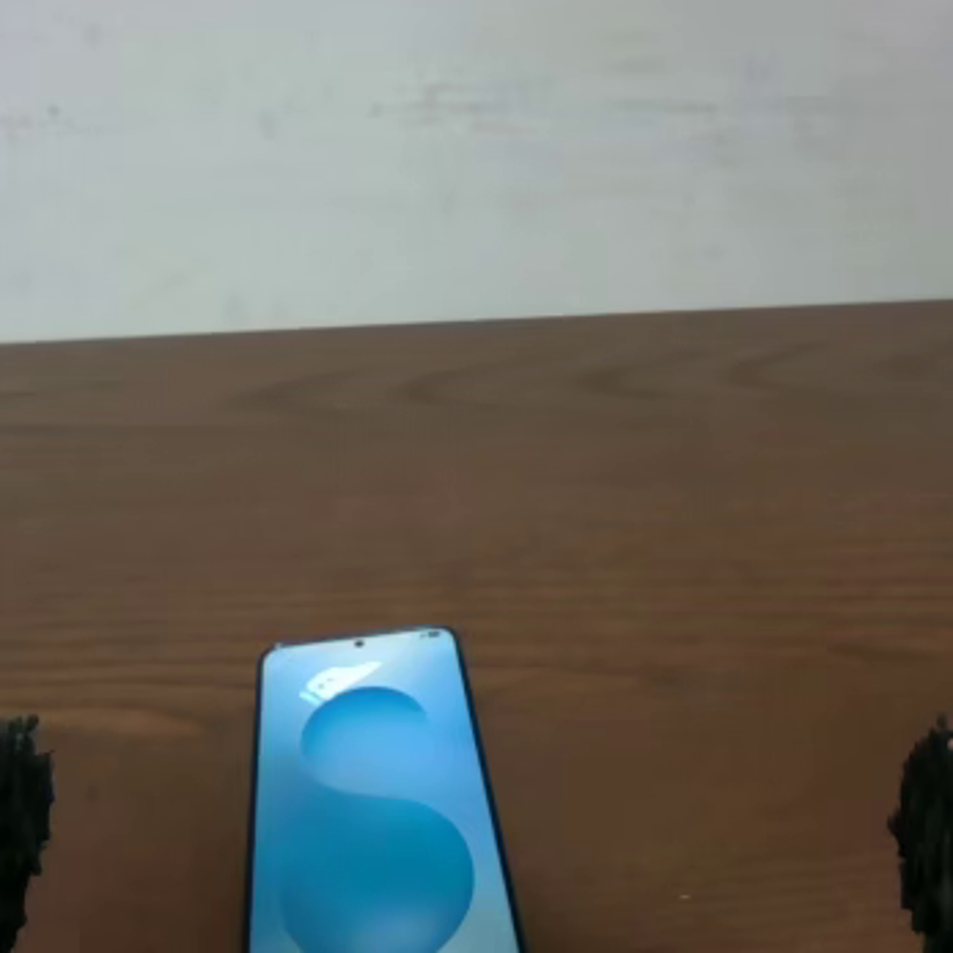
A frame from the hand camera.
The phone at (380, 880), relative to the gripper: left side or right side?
left
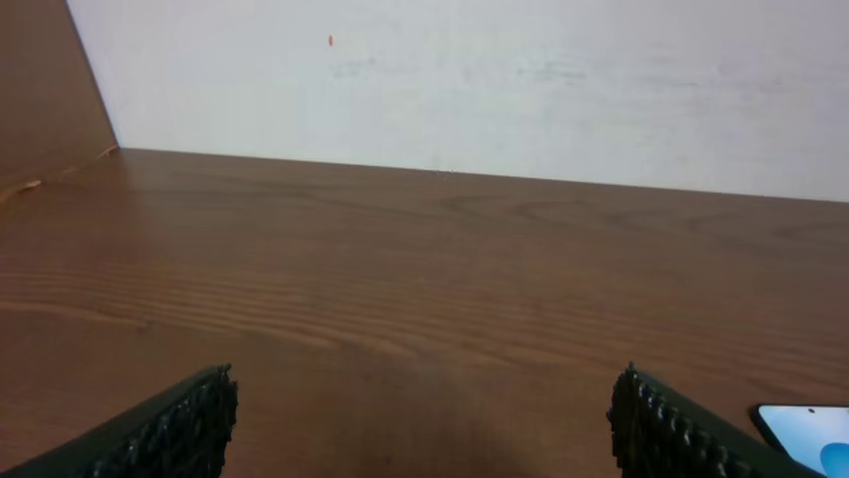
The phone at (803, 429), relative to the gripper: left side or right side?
right
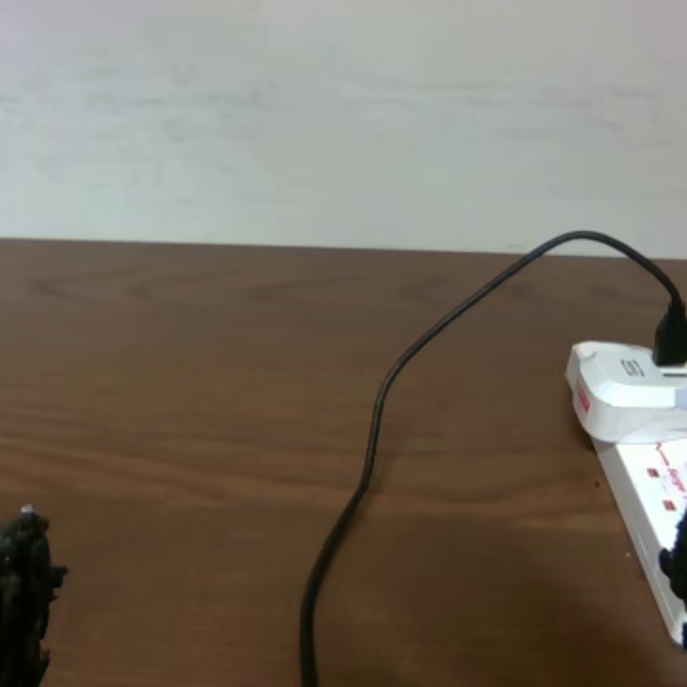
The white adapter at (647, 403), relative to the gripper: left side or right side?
right
